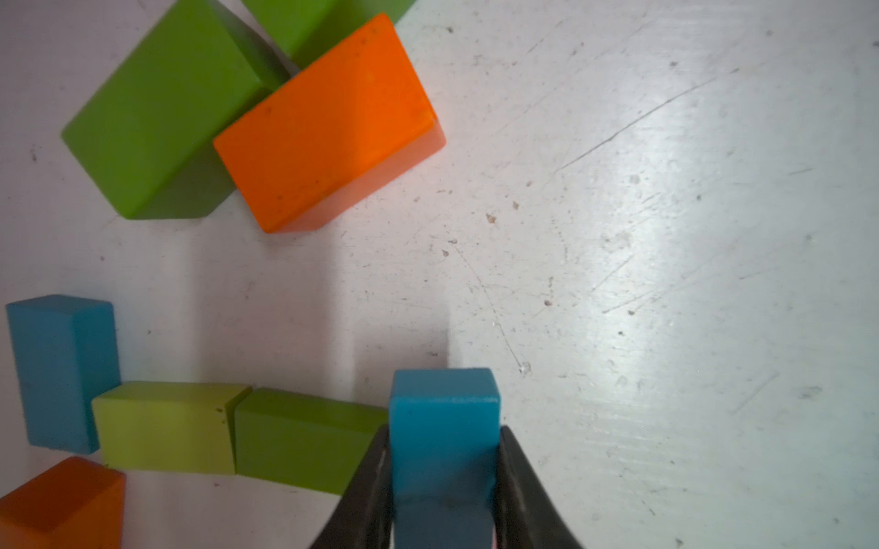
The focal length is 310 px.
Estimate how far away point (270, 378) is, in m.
0.131
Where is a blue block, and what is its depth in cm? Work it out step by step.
Position in the image: (444, 403)
Opposite edges: (390, 436), (499, 438)
Apparent span = √((499 − 390)² + (438 − 436)²) = 109 px
Actual span ≈ 2.9 cm
Depth = focal length × actual span / apparent span = 310 × 2.9 / 109 = 8.2 cm
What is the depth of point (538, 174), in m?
0.107
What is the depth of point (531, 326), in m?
0.116
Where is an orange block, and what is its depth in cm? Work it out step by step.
Position in the image: (346, 126)
Opposite edges: (241, 192), (417, 76)
Apparent span = √((417 − 241)² + (192 − 76)²) = 211 px
Actual span ≈ 5.8 cm
Depth = focal length × actual span / apparent span = 310 × 5.8 / 211 = 8.5 cm
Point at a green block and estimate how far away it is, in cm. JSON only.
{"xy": [303, 439], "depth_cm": 11.7}
